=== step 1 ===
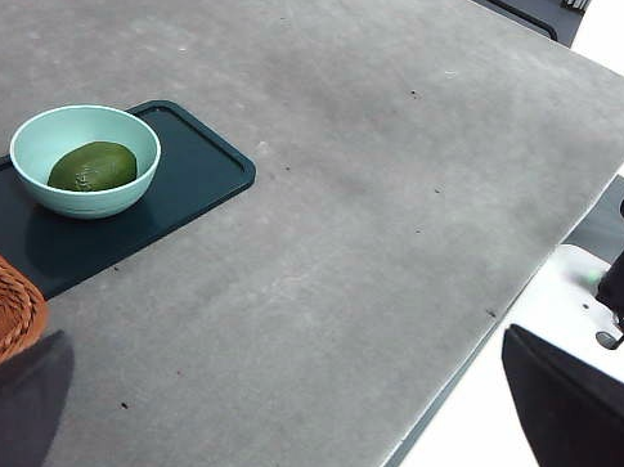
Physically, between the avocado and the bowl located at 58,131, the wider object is the bowl.
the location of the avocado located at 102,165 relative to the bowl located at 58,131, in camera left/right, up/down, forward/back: 4.8 cm right, 3.3 cm down and 2.3 cm back
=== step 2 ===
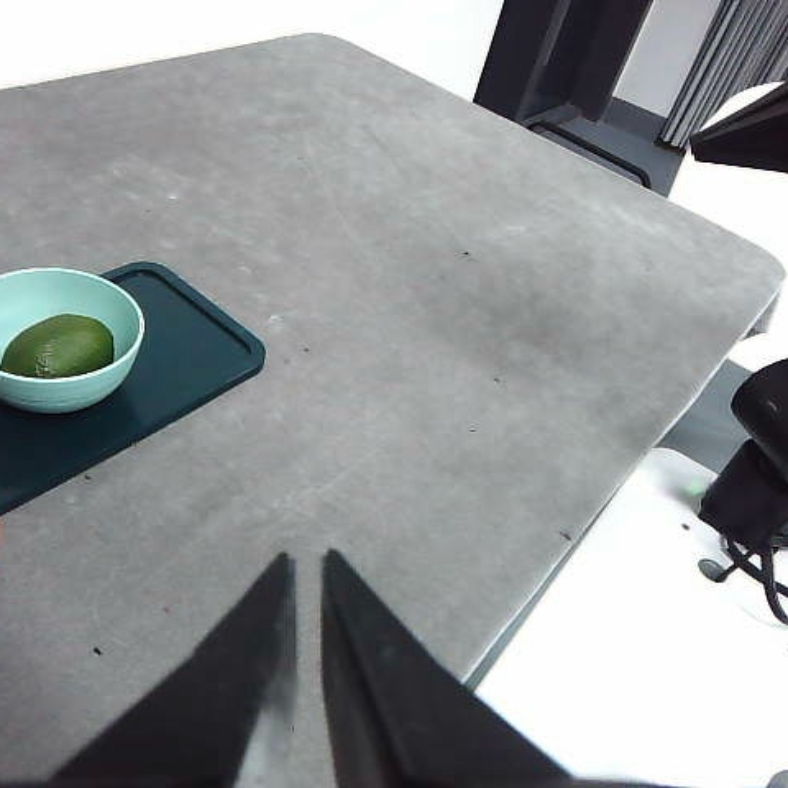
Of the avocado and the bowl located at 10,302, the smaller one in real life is the avocado.
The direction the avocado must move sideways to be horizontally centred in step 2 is right.
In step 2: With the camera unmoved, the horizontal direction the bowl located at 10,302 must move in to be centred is right.
